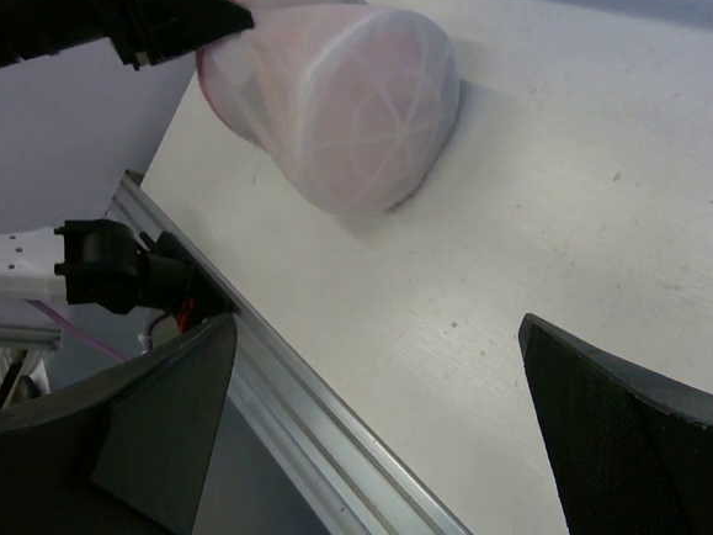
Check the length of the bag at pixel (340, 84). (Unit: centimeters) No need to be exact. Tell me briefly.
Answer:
The estimate for the length of the bag at pixel (340, 84) is 19 centimeters.
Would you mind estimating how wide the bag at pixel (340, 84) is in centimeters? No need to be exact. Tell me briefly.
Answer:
The width across the bag at pixel (340, 84) works out to 13 centimeters.
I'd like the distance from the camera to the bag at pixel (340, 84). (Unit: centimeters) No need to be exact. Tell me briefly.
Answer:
In this image, the depth of the bag at pixel (340, 84) is roughly 33 centimeters.
